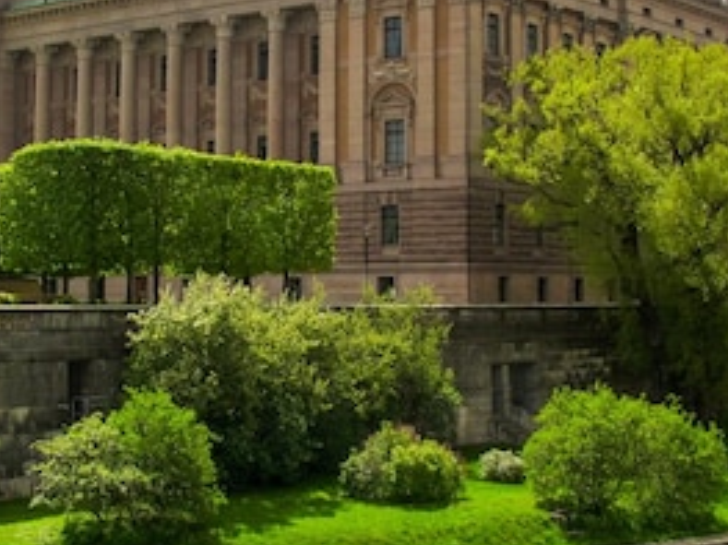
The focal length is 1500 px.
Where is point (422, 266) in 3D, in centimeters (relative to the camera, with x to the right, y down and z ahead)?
(265, -27, 6861)

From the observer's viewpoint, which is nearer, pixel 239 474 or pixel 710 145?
pixel 239 474

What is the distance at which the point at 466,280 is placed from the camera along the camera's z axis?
67.5 meters

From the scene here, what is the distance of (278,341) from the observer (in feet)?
125

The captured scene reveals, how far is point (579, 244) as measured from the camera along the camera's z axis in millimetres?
55382

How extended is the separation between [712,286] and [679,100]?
6.80 m

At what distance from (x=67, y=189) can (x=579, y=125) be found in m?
18.2

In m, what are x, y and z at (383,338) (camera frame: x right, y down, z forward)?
(0.53, 1.84, 41.70)

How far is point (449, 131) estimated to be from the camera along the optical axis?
2675 inches

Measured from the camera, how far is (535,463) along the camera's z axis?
37701 millimetres

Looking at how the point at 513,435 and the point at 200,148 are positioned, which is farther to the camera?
the point at 200,148

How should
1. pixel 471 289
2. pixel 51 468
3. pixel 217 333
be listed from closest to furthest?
pixel 51 468, pixel 217 333, pixel 471 289

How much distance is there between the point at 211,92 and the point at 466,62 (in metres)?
17.8

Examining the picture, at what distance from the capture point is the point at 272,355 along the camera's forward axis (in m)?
37.9

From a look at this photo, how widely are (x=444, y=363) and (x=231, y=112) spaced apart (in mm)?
32728

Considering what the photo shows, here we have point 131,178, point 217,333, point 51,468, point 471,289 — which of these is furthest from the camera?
point 471,289

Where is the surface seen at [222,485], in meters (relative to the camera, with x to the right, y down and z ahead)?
(-3.46, 5.21, 36.65)

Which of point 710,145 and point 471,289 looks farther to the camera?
point 471,289

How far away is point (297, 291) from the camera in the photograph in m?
69.5

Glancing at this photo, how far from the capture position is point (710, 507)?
38.7 meters

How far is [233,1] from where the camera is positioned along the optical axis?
76.4 metres

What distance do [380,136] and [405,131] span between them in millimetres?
1370

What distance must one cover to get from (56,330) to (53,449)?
6062 mm
